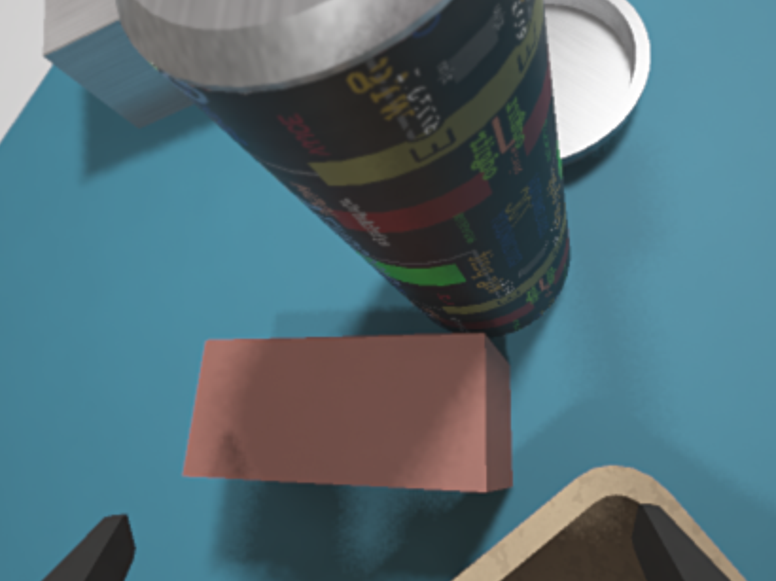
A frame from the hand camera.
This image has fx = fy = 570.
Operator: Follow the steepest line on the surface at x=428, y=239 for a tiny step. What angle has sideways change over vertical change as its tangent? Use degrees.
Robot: 0
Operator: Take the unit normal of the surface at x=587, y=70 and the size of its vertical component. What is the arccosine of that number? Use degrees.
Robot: 0
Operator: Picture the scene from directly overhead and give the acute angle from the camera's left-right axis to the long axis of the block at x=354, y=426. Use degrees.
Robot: 3
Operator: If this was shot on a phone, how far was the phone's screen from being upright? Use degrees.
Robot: 65
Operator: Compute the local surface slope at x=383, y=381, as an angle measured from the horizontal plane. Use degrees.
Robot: 0
